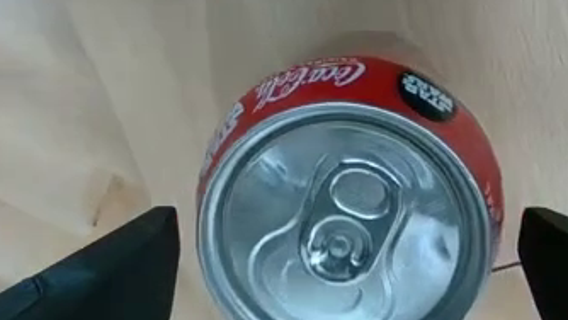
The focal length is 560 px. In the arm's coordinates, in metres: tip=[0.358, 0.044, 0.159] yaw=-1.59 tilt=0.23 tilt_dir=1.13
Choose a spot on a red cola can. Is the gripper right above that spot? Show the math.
Red cola can: pixel (349, 223)
Where the gripper would land: (365, 237)
Error right in the picture ≈ -0.002 m
Error up in the picture ≈ 0.006 m
Picture right, in the arm's axes = (cos(yaw), sin(yaw)) = (cos(-1.59), sin(-1.59)) = (-0.019, -1.000)
Picture up, in the arm's axes = (-sin(yaw), cos(yaw)) = (1.000, -0.019)
Move = error right × picture right + error up × picture up = -0.002 × (-0.019, -1.000) + 0.006 × (1.000, -0.019) = (0.006, 0.002) m
Goal = tip + move = (0.358, 0.044) + (0.006, 0.002) = (0.364, 0.046) m
Distance to move = √(0.006² + 0.002²) = 0.006 m
Lined up (within 0.02 m)? 0.006 < 0.02, so yes
